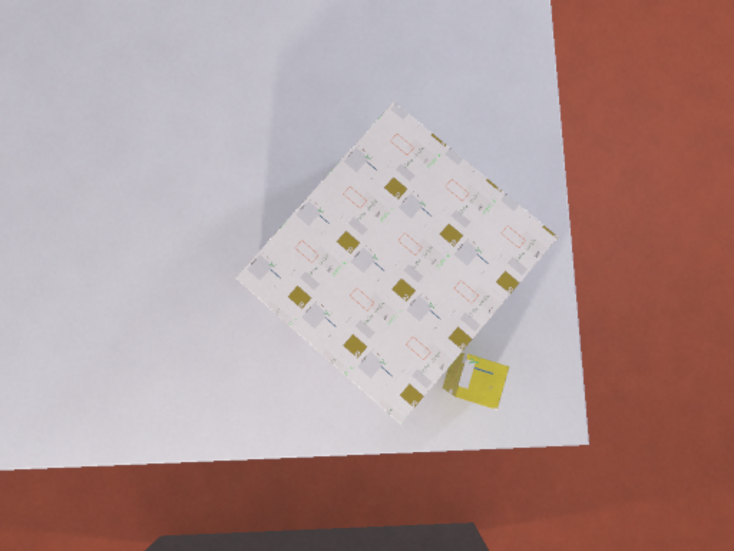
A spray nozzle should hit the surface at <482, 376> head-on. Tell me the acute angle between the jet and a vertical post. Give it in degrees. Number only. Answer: 0
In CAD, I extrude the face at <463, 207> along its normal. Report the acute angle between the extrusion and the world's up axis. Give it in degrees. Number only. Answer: 0
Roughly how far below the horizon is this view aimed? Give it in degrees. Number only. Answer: 83
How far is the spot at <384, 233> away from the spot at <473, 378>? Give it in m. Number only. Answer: 0.15
